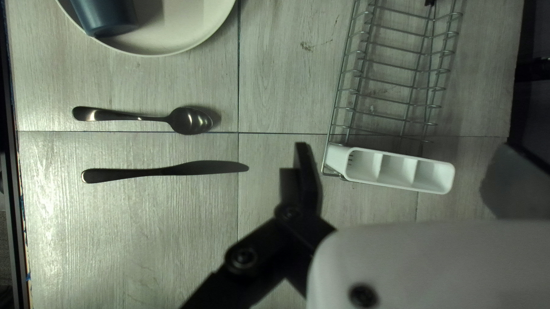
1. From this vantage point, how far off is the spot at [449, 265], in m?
0.071
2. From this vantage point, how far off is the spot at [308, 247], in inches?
3.7
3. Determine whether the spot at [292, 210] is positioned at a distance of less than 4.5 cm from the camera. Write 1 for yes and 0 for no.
0
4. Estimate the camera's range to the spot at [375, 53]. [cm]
48.0
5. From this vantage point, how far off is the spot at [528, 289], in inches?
2.6
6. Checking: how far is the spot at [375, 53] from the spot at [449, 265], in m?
0.463
